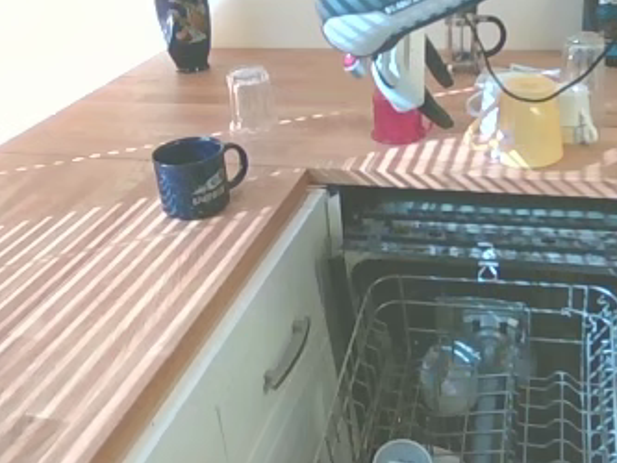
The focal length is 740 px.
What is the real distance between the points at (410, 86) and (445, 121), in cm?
12.6
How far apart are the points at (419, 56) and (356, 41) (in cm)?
21.7
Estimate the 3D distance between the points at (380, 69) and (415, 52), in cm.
9.6
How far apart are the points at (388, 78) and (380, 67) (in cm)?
1.8
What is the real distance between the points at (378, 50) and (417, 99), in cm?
15.5
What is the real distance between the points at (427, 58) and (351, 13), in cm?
31.6
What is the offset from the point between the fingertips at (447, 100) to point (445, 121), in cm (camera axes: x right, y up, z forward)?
-0.7, -3.1, -3.7
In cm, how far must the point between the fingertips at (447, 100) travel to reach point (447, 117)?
5.2
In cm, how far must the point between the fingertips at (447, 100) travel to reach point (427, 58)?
6.9
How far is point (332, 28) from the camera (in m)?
0.805
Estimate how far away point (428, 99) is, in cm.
100.2
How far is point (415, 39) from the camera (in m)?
1.013
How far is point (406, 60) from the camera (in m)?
0.967
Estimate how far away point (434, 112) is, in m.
1.028
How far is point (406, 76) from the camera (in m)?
0.944
